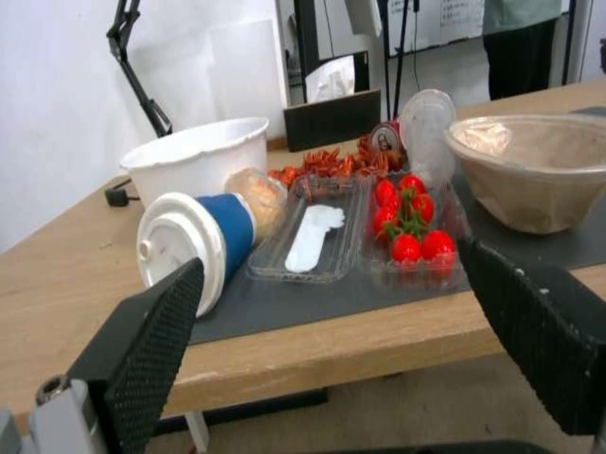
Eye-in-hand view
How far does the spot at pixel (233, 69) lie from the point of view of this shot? 708mm
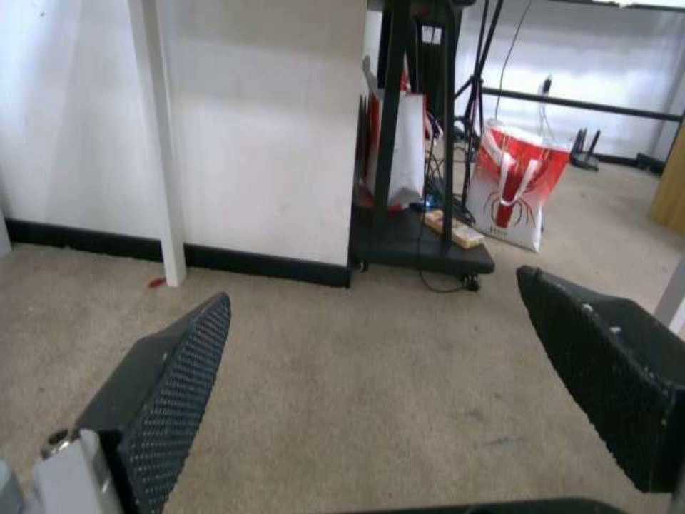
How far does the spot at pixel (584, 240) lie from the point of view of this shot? 1416mm
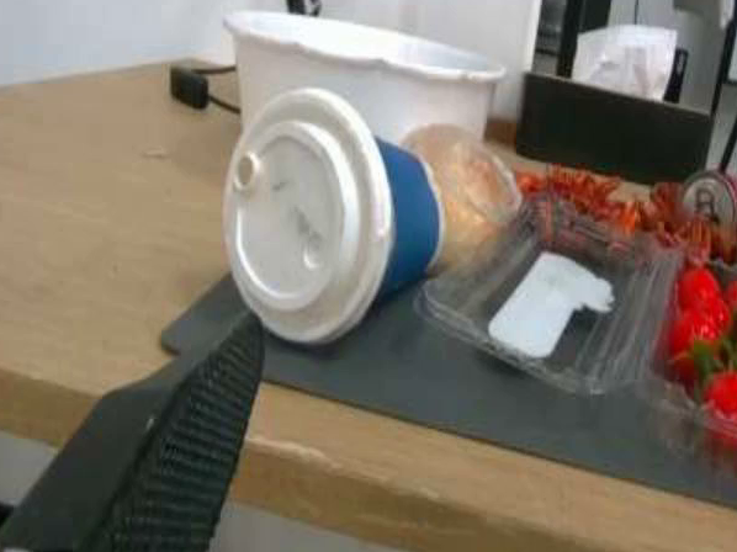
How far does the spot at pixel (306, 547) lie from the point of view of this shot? 1046mm
